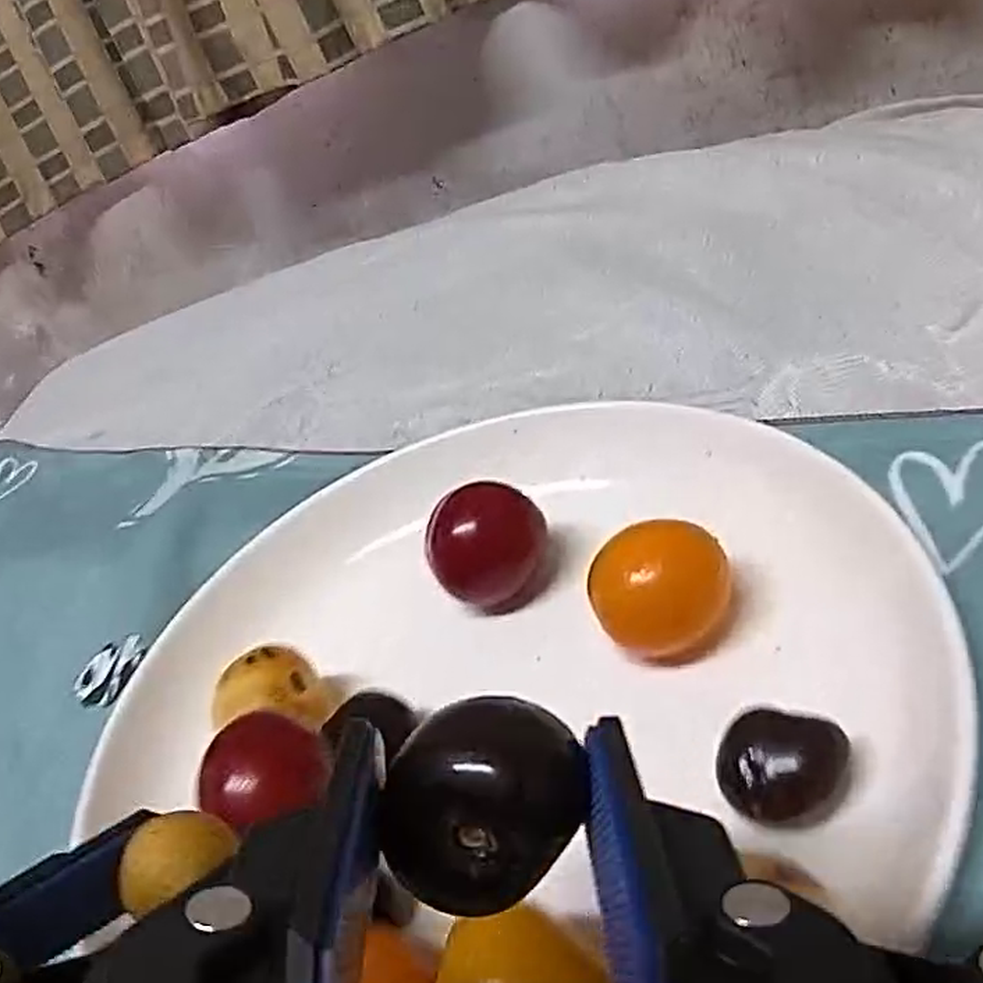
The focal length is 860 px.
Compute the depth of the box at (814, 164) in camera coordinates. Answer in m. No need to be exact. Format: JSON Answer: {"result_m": null}
